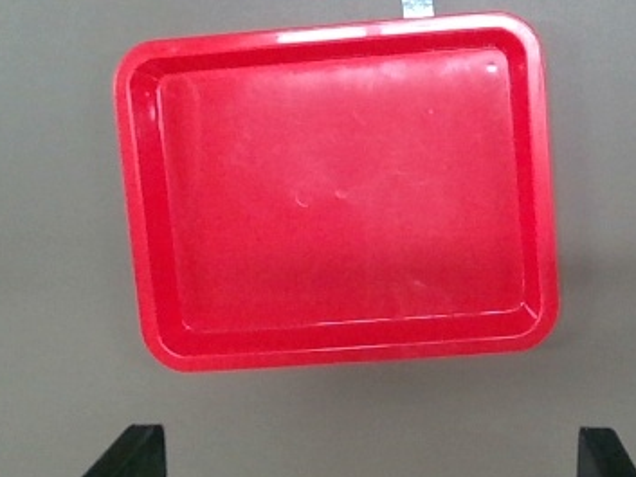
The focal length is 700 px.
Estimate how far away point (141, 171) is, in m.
0.55
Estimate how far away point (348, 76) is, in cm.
56.2
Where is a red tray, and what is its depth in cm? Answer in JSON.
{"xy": [337, 188], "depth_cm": 57.1}
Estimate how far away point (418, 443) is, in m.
0.59
